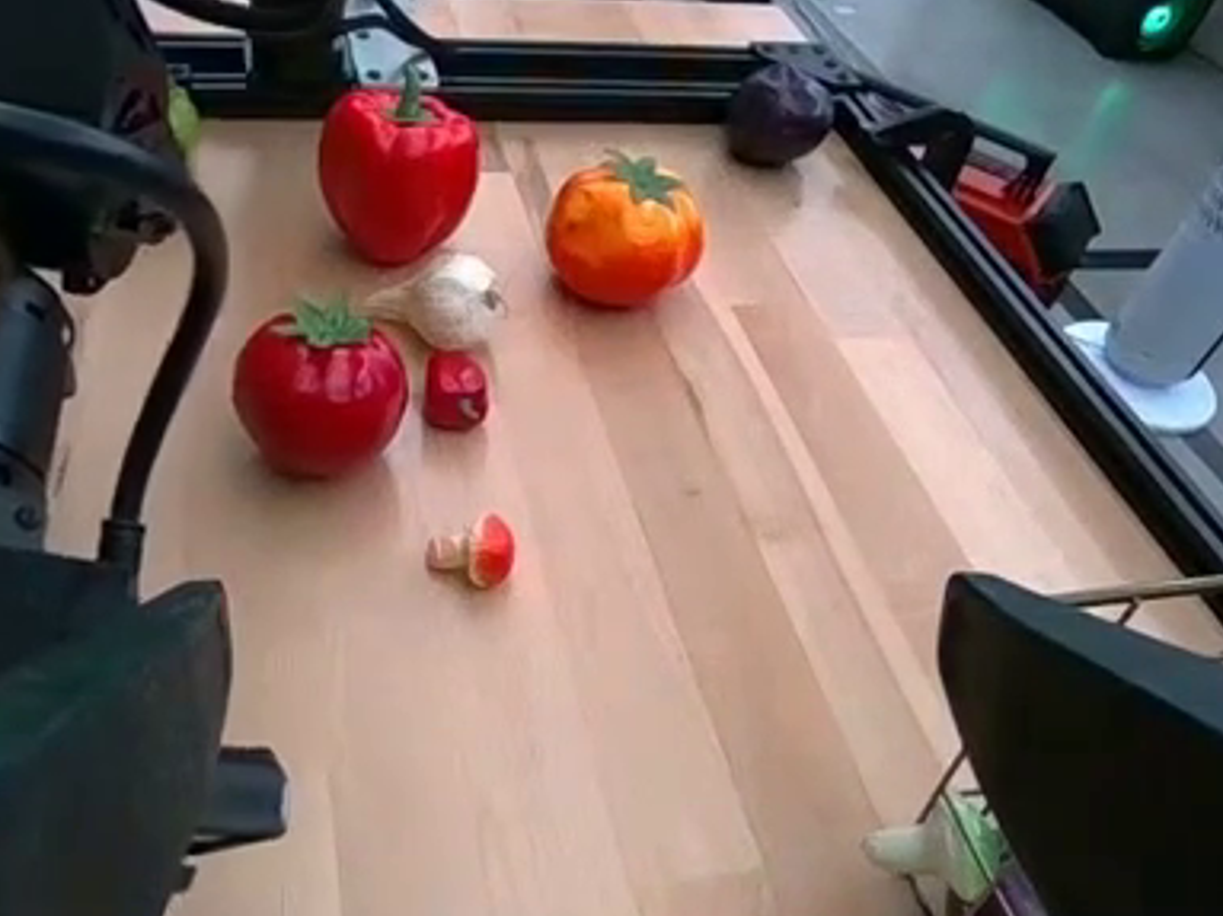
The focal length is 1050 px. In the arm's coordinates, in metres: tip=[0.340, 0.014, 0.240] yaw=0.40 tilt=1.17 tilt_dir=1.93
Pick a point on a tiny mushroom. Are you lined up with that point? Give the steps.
Tiny mushroom: pixel (477, 550)
Spot straight below the gripper: below the picture
Offset right in the picture ≈ 0.010 m
Offset up in the picture ≈ 0.209 m
Picture right, in the arm's axes = (cos(yaw), sin(yaw)) = (cos(0.40), sin(0.40)) = (0.921, 0.389)
Picture up, in the arm's axes = (-sin(yaw), cos(yaw)) = (-0.389, 0.921)
Move = offset right * picture right + offset up * picture up = 0.010 * (0.921, 0.389) + 0.209 * (-0.389, 0.921) = (-0.072, 0.196) m
Target = tip + move = (0.340, 0.014) + (-0.072, 0.196) = (0.268, 0.210) m
Distance to move = sqrt((-0.072)^2 + 0.196^2) = 0.209 m
Lined up (within 0.02 m)? 0.209 >= 0.02, so no
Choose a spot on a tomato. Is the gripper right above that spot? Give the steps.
Tomato: pixel (317, 390)
Spot straight below the gripper: below the picture
Offset right in the picture ≈ -0.055 m
Offset up in the picture ≈ 0.247 m
Picture right, in the arm's axes = (cos(yaw), sin(yaw)) = (cos(0.40), sin(0.40)) = (0.921, 0.389)
Picture up, in the arm's axes = (-sin(yaw), cos(yaw)) = (-0.389, 0.921)
Move = offset right * picture right + offset up * picture up = -0.055 * (0.921, 0.389) + 0.247 * (-0.389, 0.921) = (-0.147, 0.206) m
Target = tip + move = (0.340, 0.014) + (-0.147, 0.206) = (0.193, 0.220) m
Distance to move = sqrt((-0.147)^2 + 0.206^2) = 0.253 m
Lined up (within 0.02 m)? 0.253 >= 0.02, so no
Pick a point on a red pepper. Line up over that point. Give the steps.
Red pepper: pixel (400, 170)
Spot straight below the gripper: below the picture
Offset right in the picture ≈ -0.033 m
Offset up in the picture ≈ 0.398 m
Picture right, in the arm's axes = (cos(yaw), sin(yaw)) = (cos(0.40), sin(0.40)) = (0.921, 0.389)
Picture up, in the arm's axes = (-sin(yaw), cos(yaw)) = (-0.389, 0.921)
Move = offset right * picture right + offset up * picture up = -0.033 * (0.921, 0.389) + 0.398 * (-0.389, 0.921) = (-0.185, 0.354) m
Target = tip + move = (0.340, 0.014) + (-0.185, 0.354) = (0.155, 0.368) m
Distance to move = sqrt((-0.185)^2 + 0.354^2) = 0.399 m
Lined up to begin with (within 0.02 m)? 0.399 >= 0.02, so no
